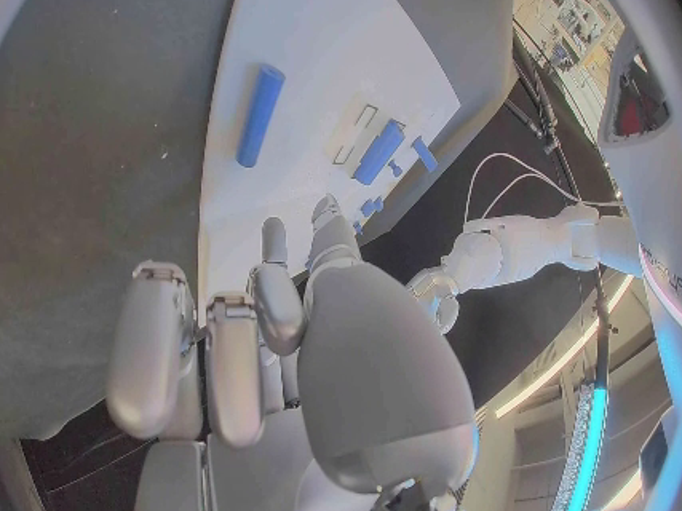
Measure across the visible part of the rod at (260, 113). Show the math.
Real size: about 5.0 cm
Edge pixels: (247, 166), (273, 67)
Size in the image = sqrt((273 - 247)^2 + (166 - 67)^2) = 102 px
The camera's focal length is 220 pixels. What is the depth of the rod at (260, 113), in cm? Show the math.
Depth = focal length * real size / size in the image = 220 * 5.0 / 102 = 10.8 cm
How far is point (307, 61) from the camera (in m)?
0.104
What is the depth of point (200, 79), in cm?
8.1
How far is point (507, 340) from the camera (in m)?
0.793
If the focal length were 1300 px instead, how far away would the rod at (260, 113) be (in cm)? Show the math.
Depth = focal length * real size / size in the image = 1300 * 5.0 / 102 = 63.7 cm
